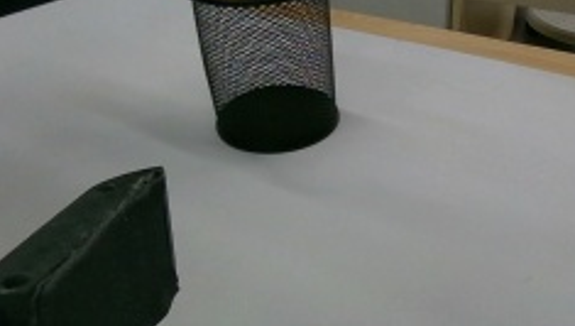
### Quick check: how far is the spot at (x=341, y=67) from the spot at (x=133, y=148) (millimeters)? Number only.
175

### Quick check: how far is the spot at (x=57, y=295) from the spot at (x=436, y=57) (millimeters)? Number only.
408

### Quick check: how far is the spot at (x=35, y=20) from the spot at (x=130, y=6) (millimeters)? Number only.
96

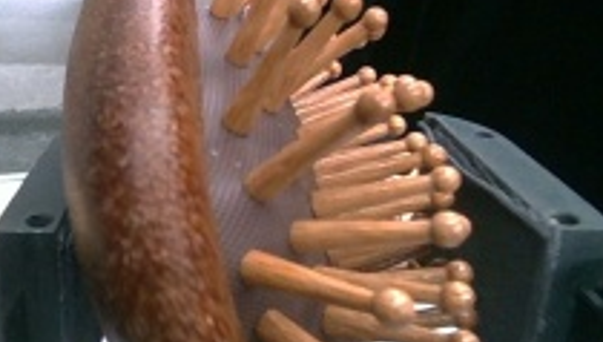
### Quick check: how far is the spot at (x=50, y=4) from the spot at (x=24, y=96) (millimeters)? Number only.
519

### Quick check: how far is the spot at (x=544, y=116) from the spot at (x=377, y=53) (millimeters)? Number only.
378

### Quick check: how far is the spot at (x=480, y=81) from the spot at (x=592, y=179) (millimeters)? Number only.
305

